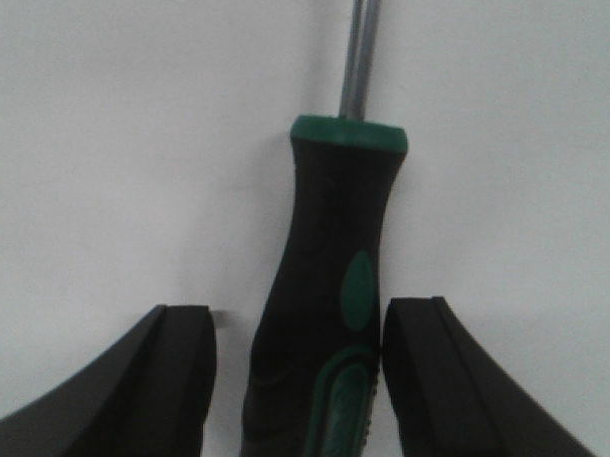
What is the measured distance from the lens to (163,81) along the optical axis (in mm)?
114

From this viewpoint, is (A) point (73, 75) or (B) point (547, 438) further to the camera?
(A) point (73, 75)

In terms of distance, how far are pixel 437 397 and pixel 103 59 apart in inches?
3.90

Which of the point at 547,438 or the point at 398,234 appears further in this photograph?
the point at 398,234

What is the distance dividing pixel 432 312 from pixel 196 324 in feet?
0.158

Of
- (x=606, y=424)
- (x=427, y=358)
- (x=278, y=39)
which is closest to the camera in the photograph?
(x=427, y=358)

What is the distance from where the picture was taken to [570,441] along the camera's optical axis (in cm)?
6.7

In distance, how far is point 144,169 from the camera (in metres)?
0.118

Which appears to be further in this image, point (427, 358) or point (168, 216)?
point (168, 216)

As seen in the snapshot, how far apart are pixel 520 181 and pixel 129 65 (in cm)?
9.8

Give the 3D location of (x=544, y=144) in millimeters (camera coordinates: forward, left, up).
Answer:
(123, -59, 21)

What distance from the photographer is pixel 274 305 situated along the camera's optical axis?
0.107 metres

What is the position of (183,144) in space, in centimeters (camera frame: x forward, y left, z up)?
(11.7, 2.9, 2.0)

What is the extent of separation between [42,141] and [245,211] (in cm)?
5.0

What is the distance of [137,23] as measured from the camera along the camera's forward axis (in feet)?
0.365

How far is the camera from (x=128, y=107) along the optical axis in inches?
4.54

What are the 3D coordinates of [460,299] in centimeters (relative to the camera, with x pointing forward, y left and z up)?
(12.7, -3.9, -1.8)

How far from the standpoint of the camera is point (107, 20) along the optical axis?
4.36 inches

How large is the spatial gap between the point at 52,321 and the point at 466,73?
116mm

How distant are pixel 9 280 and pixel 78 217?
23 mm

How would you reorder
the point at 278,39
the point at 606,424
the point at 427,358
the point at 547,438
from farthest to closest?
the point at 606,424, the point at 278,39, the point at 427,358, the point at 547,438

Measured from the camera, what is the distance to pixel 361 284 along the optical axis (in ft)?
0.343

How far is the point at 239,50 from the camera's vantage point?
11.3 centimetres
